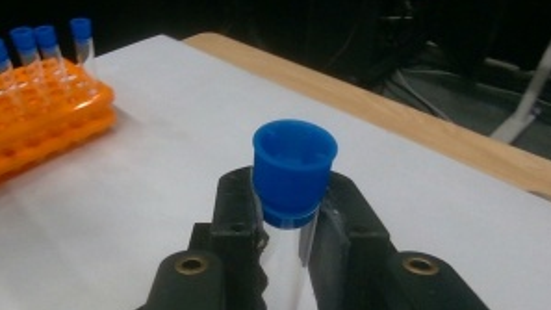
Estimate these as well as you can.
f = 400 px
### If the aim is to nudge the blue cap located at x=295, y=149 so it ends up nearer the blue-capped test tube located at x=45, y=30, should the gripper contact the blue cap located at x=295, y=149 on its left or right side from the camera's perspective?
Right

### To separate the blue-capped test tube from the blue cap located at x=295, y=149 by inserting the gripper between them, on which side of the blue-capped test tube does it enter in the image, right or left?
Right

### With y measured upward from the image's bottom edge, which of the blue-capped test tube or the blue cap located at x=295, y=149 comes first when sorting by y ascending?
The blue cap

